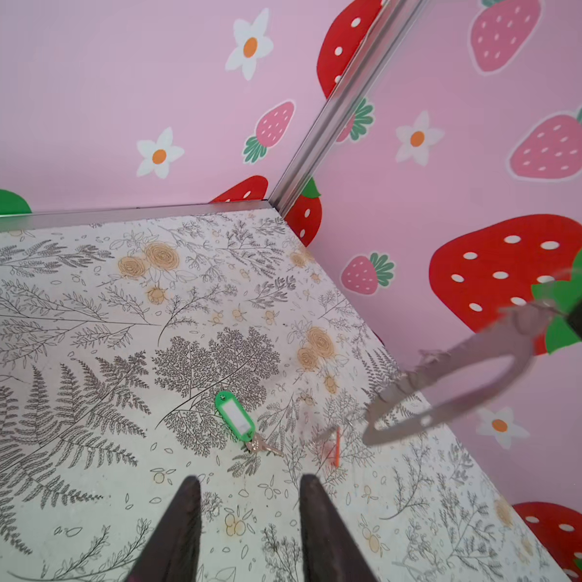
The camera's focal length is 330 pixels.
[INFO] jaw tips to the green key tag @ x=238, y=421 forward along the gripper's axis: 16.1 cm
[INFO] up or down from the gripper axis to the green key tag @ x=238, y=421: Down
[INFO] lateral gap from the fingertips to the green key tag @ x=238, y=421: Left: 1.0 cm
